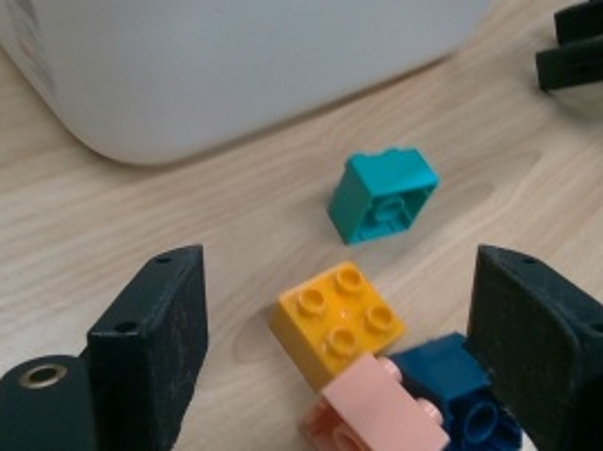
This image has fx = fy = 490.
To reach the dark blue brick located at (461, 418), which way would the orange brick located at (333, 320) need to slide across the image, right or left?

right

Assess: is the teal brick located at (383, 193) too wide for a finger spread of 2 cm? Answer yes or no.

yes

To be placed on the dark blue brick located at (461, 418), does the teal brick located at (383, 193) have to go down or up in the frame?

down

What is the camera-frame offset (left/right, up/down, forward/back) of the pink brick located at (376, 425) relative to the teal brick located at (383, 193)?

1.1 cm left; 6.6 cm down; 5.0 cm back

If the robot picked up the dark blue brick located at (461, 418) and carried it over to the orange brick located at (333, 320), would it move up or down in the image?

up

